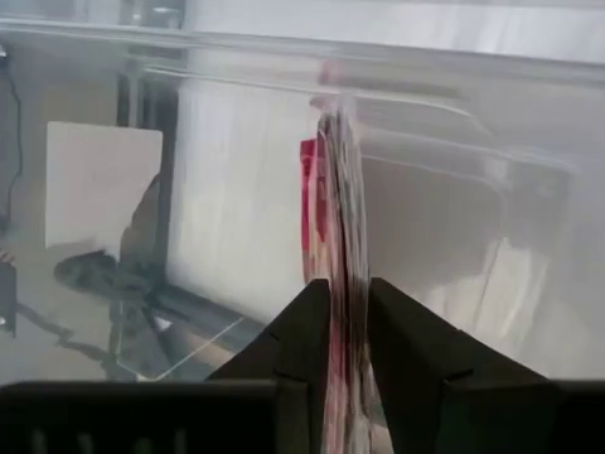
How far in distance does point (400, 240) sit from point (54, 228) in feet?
0.616

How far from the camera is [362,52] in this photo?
230 mm

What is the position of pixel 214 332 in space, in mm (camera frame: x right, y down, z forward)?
(-66, 80, 309)

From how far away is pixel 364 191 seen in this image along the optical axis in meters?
0.240

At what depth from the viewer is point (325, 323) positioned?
81mm

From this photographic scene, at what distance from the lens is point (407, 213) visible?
9.02 inches

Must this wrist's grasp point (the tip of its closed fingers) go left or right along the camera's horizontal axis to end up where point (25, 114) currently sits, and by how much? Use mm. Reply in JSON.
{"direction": "left", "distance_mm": 139}

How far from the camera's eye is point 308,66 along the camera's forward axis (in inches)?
9.75

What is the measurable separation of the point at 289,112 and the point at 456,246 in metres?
0.129

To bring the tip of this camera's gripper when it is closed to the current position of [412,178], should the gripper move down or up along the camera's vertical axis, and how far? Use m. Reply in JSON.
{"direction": "up", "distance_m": 0.047}

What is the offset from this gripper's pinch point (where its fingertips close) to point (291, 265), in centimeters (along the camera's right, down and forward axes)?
(-2.0, 0.5, 16.2)

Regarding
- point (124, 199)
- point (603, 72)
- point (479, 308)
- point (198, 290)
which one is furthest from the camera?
point (198, 290)

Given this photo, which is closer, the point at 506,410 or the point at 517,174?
the point at 506,410

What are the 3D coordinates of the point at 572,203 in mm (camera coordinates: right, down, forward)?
(129, -11, 190)

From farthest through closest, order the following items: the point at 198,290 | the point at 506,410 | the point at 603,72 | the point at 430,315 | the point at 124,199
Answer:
the point at 198,290, the point at 124,199, the point at 603,72, the point at 430,315, the point at 506,410

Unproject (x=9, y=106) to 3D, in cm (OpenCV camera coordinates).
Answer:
(-12.9, -5.3, 18.2)

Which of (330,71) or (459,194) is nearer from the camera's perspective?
(459,194)

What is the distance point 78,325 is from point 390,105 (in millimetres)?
227

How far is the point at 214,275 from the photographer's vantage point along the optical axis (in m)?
0.306

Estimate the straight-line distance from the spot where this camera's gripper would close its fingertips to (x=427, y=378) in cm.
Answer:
4.7

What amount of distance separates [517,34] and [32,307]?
284 mm

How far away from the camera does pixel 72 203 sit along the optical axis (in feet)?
0.728

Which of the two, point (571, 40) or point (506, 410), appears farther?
point (571, 40)

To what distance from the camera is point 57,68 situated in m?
0.197

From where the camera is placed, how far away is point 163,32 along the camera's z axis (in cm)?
30.0

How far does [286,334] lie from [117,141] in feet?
0.662

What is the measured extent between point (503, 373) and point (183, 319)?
0.297 metres
